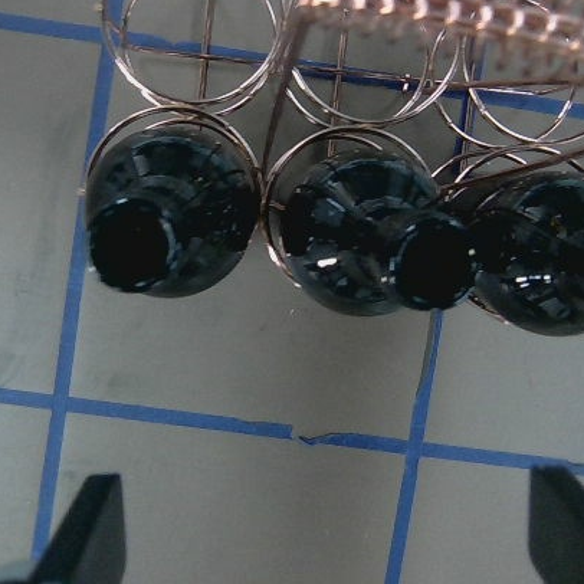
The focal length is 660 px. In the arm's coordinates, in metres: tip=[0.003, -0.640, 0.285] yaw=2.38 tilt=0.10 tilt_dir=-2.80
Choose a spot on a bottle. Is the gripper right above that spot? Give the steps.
Bottle: at (171, 206)
Going straight down, the gripper lands at: (273, 325)
Error right in the picture ~ -0.037 m
Error up in the picture ~ 0.069 m
Picture right, in the arm's axes = (cos(yaw), sin(yaw)) = (cos(2.38), sin(2.38)) = (-0.724, 0.690)
Picture up, in the arm's axes = (-sin(yaw), cos(yaw)) = (-0.690, -0.724)
Move = error right * picture right + error up * picture up = -0.037 * (-0.724, 0.690) + 0.069 * (-0.690, -0.724) = (-0.021, -0.075) m
Target = tip + move = (0.003, -0.640) + (-0.021, -0.075) = (-0.018, -0.715) m
Distance to move = sqrt((-0.021)**2 + (-0.075)**2) = 0.078 m
Lined up (within 0.02 m)? 0.078 >= 0.02, so no
